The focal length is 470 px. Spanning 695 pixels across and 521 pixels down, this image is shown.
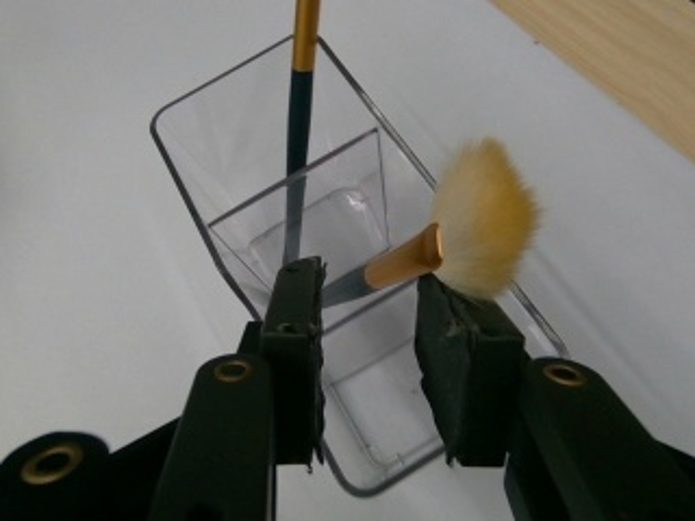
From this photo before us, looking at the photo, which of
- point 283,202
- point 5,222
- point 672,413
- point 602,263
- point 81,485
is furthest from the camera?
point 5,222

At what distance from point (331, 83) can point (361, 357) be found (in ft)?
0.389

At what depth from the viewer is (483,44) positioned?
27.4cm

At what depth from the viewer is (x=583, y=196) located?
23.5 centimetres

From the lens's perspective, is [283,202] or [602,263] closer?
[283,202]

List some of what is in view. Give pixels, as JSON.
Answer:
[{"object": "clear plastic divided holder", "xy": [190, 140]}, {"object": "fan brush", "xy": [472, 233]}, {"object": "clear plastic organizer", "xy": [222, 120]}]

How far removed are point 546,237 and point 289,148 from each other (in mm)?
132

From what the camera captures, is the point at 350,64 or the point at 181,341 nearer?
the point at 181,341

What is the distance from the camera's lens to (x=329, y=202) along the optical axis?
0.165 meters

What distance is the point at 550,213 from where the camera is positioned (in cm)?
23.4

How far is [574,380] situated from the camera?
0.070 metres

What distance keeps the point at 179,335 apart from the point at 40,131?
178 millimetres

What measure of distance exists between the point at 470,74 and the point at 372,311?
0.148 meters

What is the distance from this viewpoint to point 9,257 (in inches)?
10.23

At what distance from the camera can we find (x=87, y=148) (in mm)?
281

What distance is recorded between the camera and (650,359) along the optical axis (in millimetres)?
204

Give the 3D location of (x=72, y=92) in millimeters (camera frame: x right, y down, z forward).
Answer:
(-182, -111, 301)

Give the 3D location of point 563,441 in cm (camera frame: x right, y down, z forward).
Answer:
(2.6, 2.2, 5.8)
